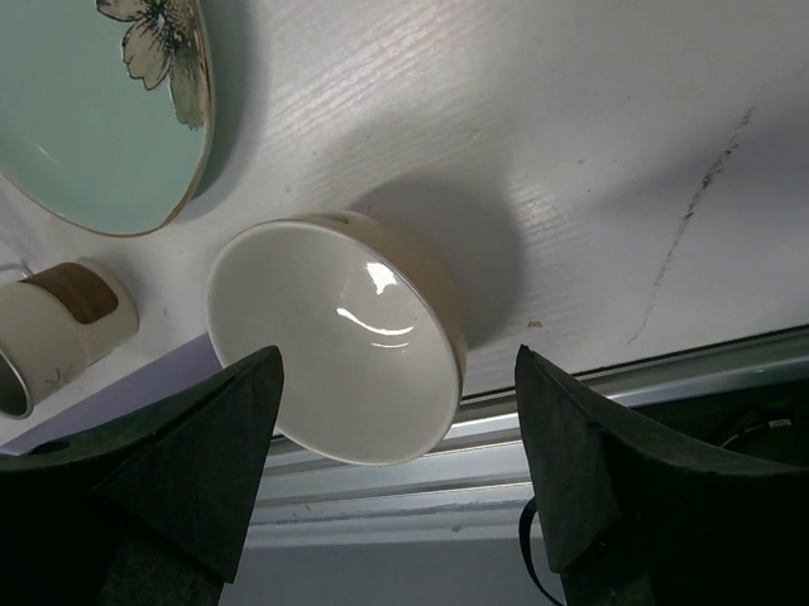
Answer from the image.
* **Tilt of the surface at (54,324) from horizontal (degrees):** 82
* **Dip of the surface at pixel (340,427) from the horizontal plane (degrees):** 80
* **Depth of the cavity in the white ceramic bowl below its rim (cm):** 6
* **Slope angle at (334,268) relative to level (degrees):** 1
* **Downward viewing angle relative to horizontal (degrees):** 54
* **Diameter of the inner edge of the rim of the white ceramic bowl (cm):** 11
